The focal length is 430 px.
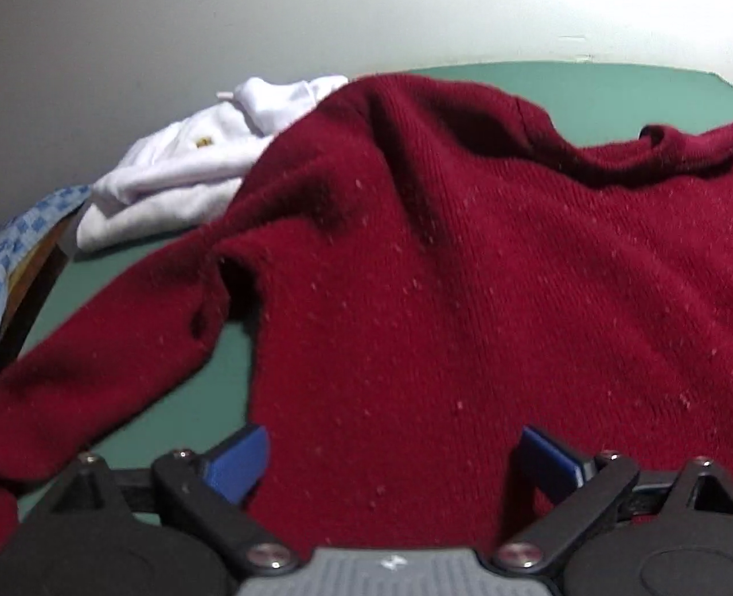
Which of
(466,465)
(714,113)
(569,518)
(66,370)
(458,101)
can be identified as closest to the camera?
(569,518)

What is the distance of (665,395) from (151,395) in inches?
9.12

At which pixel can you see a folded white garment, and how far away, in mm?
(195,169), 285 mm

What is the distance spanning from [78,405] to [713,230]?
0.374 meters

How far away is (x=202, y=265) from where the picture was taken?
0.228 metres

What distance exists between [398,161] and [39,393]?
26.0 cm

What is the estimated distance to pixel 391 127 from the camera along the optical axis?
10.12 inches

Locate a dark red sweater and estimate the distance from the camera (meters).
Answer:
(498, 301), 0.182 meters

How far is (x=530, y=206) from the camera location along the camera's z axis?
0.224 m

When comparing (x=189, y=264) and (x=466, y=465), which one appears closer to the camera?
(x=466, y=465)

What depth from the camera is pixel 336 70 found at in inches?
18.85

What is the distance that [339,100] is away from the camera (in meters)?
0.271

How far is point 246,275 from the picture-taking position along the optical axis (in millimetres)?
214

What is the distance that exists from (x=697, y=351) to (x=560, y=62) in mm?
449

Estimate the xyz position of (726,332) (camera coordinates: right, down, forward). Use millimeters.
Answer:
(165, 13, 144)

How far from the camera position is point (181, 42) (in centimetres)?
44.1

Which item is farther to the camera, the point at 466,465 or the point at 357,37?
the point at 357,37

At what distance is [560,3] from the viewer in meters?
0.391

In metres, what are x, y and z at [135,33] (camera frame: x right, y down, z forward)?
(-0.309, -0.350, 0.422)
